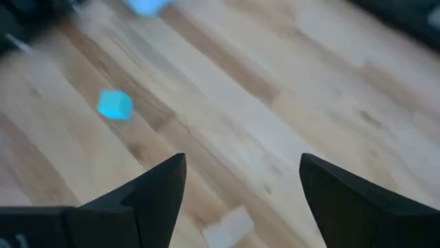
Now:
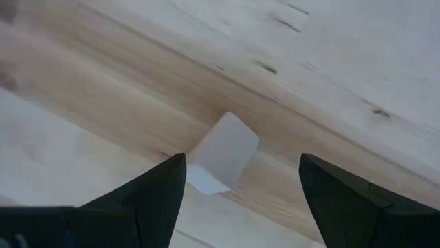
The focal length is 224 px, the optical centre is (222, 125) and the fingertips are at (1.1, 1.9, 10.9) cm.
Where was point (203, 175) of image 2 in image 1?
[220, 237]
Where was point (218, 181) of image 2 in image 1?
[229, 239]
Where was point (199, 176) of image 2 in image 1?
[218, 236]
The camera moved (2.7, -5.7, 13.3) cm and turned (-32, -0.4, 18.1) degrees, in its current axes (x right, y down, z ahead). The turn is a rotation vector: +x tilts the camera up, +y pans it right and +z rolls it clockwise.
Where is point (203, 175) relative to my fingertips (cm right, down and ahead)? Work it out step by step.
Match in image 1: (220, 237)
Lens distortion: small
Without the rotation = (220, 237) rotated by (32, 0.4, -18.1) degrees = (234, 101)
Parallax in y = 101 - 175 = -74 px
Pixels from centre = 101 - 125 = -24 px
Depth = (focal length × move down - pixels from centre × move ahead) / parallax = (224 × (-5.7) - (-24) × 13.3) / (-74) = (-1276.8 - (-319.2)) / (-74) = -957.6 / (-74) = 12.9 cm
Right of the camera = (x - centre x) × depth / focal length = (203 - 222) × 12.9 / 224 = -1.1 cm
Down from the camera = (y - centre y) × depth / focal length = (175 - 125) × 12.9 / 224 = 2.9 cm
Offset = (right, down, depth) - fingertips = (-1.1, 2.9, 12.9) - (1.1, 1.9, 10.9) = (-2.2, 1.0, 2.0) cm
Between the fingers? no
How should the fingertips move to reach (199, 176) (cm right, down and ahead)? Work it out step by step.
Match in image 1: (218, 236)
Lens distortion: small
Without the rotation = (218, 236) rotated by (32, 0.4, -18.1) degrees = (232, 101)
Parallax in y = 101 - 176 = -75 px
Pixels from centre = 101 - 125 = -24 px
Depth = (focal length × move down - pixels from centre × move ahead) / parallax = (224 × (-5.7) - (-24) × 13.3) / (-75) = (-1276.8 - (-319.2)) / (-75) = -957.6 / (-75) = 12.8 cm
Right of the camera = (x - centre x) × depth / focal length = (199 - 222) × 12.8 / 224 = -1.3 cm
Down from the camera = (y - centre y) × depth / focal length = (176 - 125) × 12.8 / 224 = 2.9 cm
Offset = (right, down, depth) - fingertips = (-1.3, 2.9, 12.8) - (1.1, 1.9, 10.9) = (-2.4, 1.0, 1.9) cm
Between the fingers? maybe
